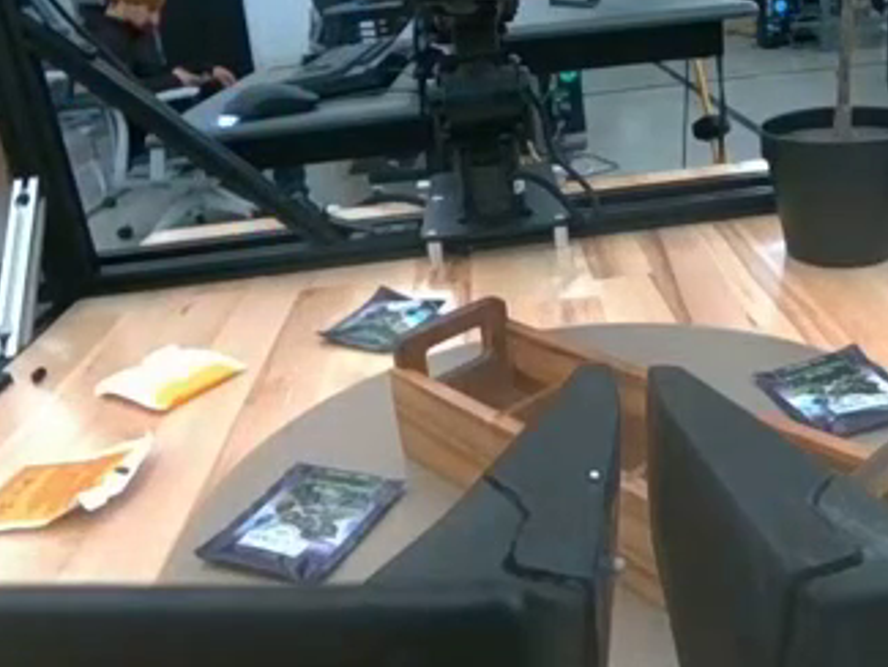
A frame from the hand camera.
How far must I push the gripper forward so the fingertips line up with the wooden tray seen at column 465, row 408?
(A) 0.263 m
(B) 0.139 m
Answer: A
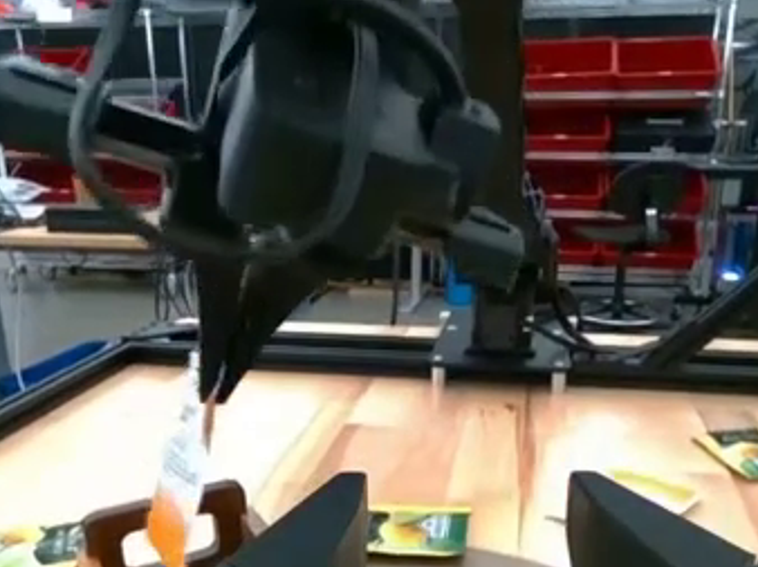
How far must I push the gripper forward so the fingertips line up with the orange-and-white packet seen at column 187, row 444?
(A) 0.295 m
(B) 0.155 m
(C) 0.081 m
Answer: B
